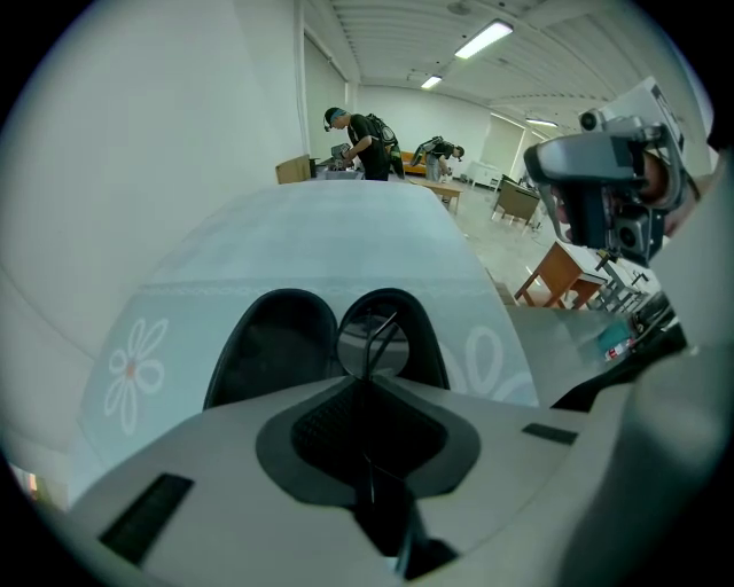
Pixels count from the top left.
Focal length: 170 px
<question>Say the depth of the spot at [273, 343]. Round it.</question>
<answer>11 cm.</answer>
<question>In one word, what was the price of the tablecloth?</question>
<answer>Unknown; the photo can't show it.</answer>
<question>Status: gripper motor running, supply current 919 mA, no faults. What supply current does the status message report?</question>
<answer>The reported supply current is 919 mA.</answer>
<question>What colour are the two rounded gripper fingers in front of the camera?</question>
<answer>Black</answer>
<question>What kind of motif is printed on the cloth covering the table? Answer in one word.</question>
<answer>Flowers</answer>
